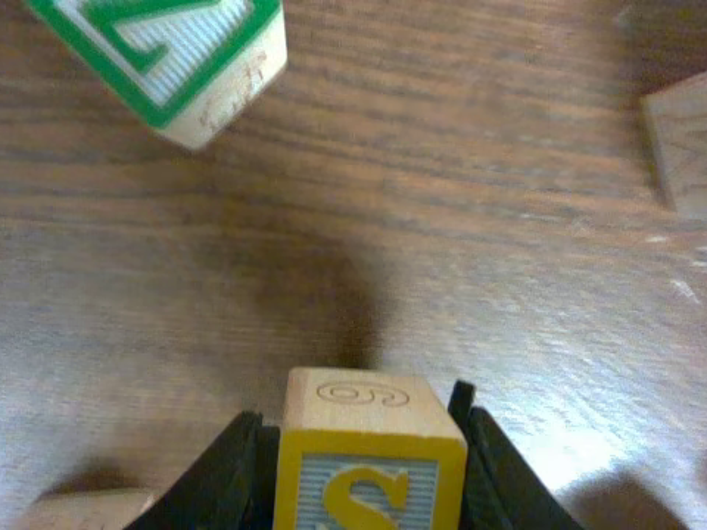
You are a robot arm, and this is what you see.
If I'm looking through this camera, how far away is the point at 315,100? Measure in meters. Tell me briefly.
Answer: Seen from the camera, the point at 315,100 lies at a depth of 0.11 meters.
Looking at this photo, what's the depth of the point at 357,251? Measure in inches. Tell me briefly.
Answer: The point at 357,251 is at a depth of 5 inches.
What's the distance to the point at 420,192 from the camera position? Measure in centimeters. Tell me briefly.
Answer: The depth of the point at 420,192 is 12 centimeters.
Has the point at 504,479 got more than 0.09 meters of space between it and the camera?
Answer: No.
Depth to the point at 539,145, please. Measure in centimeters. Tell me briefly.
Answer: The point at 539,145 lies at roughly 12 centimeters from the camera.
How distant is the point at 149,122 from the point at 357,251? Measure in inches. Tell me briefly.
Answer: Between the point at 357,251 and the point at 149,122, the distance is 2 inches.
